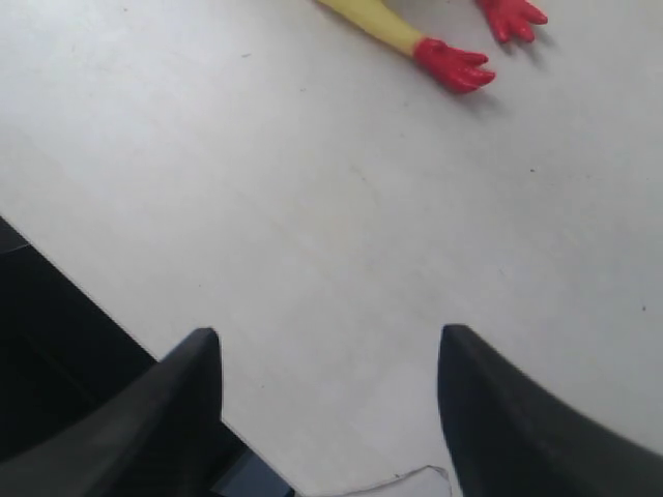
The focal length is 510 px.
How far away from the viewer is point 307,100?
0.984 ft

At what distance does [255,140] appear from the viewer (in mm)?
298

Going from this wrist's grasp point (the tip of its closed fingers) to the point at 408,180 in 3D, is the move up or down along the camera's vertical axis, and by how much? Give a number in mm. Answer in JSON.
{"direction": "up", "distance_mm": 58}

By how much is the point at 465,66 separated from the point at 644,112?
0.348 feet

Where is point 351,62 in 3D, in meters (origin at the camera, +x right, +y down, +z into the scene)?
(0.013, -0.097, 0.302)

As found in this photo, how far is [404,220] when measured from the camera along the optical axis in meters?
0.289

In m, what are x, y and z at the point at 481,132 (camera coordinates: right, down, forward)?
(0.087, -0.054, 0.294)

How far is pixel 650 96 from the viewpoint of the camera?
0.966ft

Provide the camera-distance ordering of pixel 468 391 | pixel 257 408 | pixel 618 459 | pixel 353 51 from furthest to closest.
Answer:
1. pixel 353 51
2. pixel 257 408
3. pixel 468 391
4. pixel 618 459

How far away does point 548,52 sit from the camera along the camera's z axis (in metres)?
0.299

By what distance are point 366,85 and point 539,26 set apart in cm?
10.7

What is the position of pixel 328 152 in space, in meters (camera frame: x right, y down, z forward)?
(-0.001, -0.043, 0.295)

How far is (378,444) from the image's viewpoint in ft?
0.899

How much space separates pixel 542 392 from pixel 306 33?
0.265 metres

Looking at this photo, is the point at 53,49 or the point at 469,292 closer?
the point at 469,292

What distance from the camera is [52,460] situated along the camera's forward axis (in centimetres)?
6.7

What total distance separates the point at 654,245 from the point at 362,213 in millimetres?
161

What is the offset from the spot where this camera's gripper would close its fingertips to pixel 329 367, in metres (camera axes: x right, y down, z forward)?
(0.000, 0.045, 0.160)

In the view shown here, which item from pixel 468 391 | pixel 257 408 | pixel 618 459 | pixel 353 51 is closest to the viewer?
pixel 618 459

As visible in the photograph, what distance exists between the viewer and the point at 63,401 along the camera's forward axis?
415mm

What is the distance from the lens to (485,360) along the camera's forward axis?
98 millimetres

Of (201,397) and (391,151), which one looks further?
(391,151)

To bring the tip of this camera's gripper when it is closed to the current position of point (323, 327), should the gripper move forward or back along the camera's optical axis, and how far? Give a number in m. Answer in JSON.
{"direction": "forward", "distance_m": 0.162}

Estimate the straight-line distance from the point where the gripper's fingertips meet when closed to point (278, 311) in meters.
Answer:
0.167

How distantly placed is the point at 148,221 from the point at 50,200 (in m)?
0.059

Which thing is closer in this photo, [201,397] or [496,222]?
[201,397]
